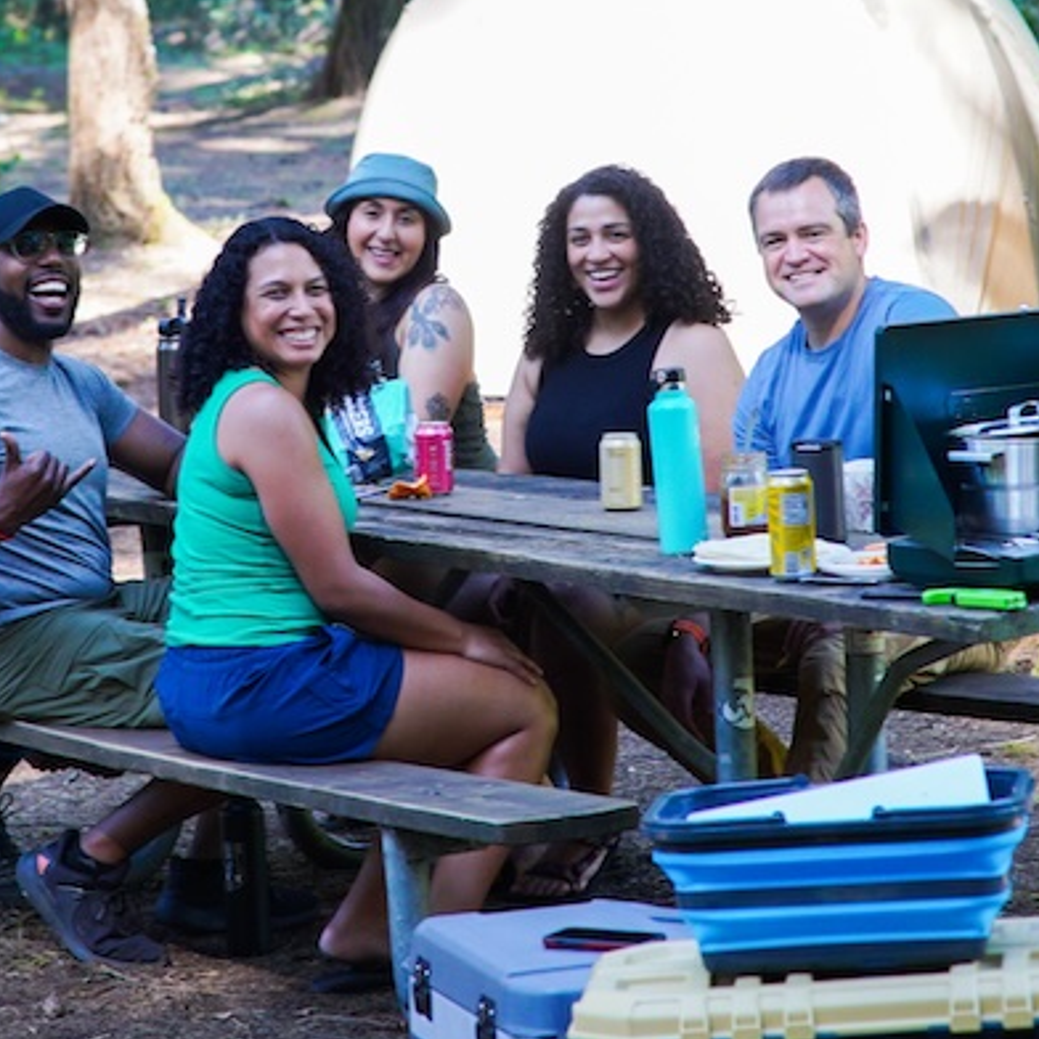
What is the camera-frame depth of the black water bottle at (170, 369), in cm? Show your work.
Edge pixels: (181, 295), (177, 429)
Physical size parallel to the image plane ~ 30.9 cm
Size in the image = sqrt((181 - 177)**2 + (429 - 295)**2) = 134 px
Focal length ~ 2510 px
Distance = focal length * physical size / size in the image = 2510 * 30.9 / 134 = 578.8 cm
